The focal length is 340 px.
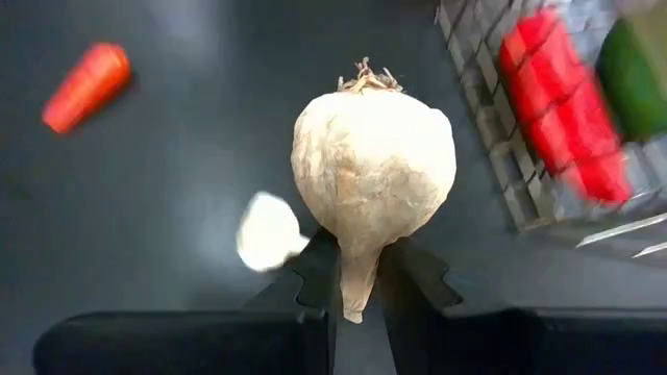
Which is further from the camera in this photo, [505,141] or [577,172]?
[505,141]

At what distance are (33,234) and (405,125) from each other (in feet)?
0.658

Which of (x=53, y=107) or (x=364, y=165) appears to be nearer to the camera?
(x=364, y=165)

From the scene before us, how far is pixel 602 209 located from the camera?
21.6 cm

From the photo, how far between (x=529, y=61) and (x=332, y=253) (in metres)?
0.192

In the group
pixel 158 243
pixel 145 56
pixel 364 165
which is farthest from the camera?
pixel 145 56

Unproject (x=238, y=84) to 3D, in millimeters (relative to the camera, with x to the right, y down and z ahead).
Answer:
(-57, -61, 207)

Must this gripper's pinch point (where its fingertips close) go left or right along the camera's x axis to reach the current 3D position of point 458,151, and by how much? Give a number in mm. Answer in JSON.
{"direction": "right", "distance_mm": 69}

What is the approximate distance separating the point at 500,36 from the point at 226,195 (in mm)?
215

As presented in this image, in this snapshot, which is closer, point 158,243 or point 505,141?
point 158,243

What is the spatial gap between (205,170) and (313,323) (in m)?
0.163

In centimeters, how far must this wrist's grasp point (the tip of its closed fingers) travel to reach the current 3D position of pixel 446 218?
11.1

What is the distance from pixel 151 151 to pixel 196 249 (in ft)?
0.202

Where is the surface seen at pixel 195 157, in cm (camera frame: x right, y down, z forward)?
(-7.8, -1.6, 19.4)

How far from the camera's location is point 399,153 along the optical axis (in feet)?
0.250

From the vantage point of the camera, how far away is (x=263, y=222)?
0.540 feet

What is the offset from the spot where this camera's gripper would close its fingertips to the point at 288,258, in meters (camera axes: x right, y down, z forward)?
(-0.032, 0.018, 0.060)

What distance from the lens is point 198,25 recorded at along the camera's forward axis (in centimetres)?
21.3

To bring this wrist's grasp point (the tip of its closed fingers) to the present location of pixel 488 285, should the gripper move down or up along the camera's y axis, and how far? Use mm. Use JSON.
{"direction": "down", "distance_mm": 40}

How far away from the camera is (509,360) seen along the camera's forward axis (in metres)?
0.040

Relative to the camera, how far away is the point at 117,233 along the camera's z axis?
0.588ft

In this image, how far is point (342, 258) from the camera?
93mm

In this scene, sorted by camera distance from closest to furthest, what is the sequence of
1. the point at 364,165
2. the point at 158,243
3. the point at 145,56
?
1. the point at 364,165
2. the point at 158,243
3. the point at 145,56

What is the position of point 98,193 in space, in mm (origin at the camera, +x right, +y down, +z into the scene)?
(-126, 4, 183)

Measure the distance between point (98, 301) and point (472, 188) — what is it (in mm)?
217

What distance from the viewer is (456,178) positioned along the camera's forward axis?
211 millimetres

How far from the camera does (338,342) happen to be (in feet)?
0.592
